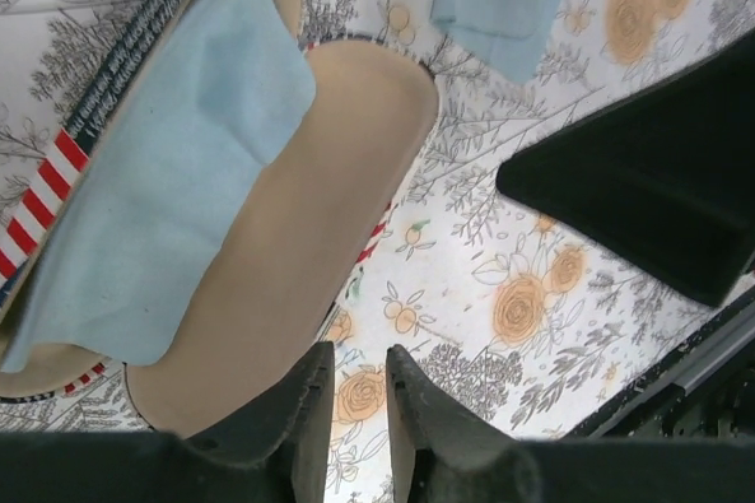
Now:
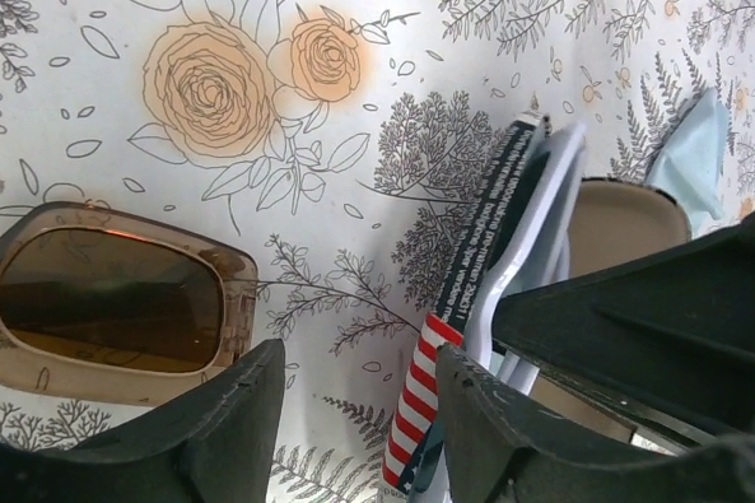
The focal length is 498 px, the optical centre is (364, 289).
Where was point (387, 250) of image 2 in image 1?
[21, 84]
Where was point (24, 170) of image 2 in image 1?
out of view
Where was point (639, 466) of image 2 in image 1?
on the gripper
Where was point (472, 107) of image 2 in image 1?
out of view
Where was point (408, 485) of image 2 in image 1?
moved
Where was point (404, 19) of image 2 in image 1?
out of view
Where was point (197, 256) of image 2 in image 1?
out of view
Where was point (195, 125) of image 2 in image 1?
out of view
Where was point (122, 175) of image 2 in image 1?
out of view
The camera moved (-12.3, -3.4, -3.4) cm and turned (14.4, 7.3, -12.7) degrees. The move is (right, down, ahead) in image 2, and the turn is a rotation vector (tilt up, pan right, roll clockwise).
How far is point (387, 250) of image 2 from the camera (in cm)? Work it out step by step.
In image 1: (21, 84)
Lens distortion: small
Corrected for the turn = (21, 84) rotated by (-14.4, -7.3, 12.7) degrees = (-2, 131)
Disparity in x = -2 - 387 = -389 px
Pixels from centre = -2 - 364 = -366 px
Depth = (focal length · move right - pixels from centre · move ahead) / disparity = (498 · (-12.3) - (-366) · (-3.4)) / (-389) = (-6125.4 - 1244.4) / (-389) = -7369.8 / (-389) = 18.9 cm
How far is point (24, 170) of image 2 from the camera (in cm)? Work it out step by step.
In image 1: out of view, so can't triangulate
Depth ≈ 12.3 cm
